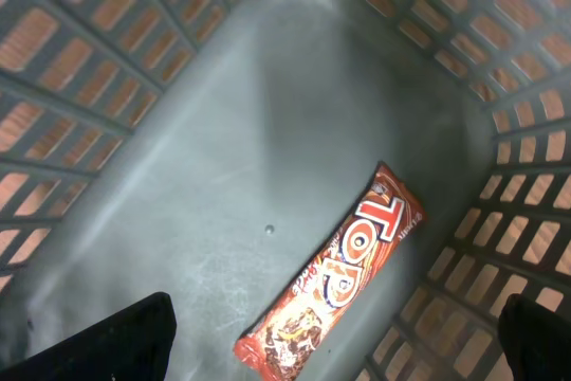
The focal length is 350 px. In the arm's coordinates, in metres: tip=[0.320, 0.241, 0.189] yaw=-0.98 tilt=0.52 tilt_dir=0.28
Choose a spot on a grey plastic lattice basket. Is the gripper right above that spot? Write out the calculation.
Grey plastic lattice basket: at (497, 93)
Where the gripper would land: (295, 241)
Gap right in the image ≈ 0.145 m
Gap up in the image ≈ 0.111 m
Image right, in the arm's axes = (cos(yaw), sin(yaw)) = (cos(-0.98), sin(-0.98)) = (0.557, -0.830)
Image up, in the arm's axes = (-sin(yaw), cos(yaw)) = (0.830, 0.557)
Move = gap right × image right + gap up × image up = 0.145 × (0.557, -0.830) + 0.111 × (0.830, 0.557) = (0.173, -0.059) m
New position = tip + move = (0.320, 0.241) + (0.173, -0.059) = (0.493, 0.182) m
Distance to move = √(0.173² + (-0.059)²) = 0.183 m
Lined up (within 0.02 m)? 0.183 ≥ 0.02, so no
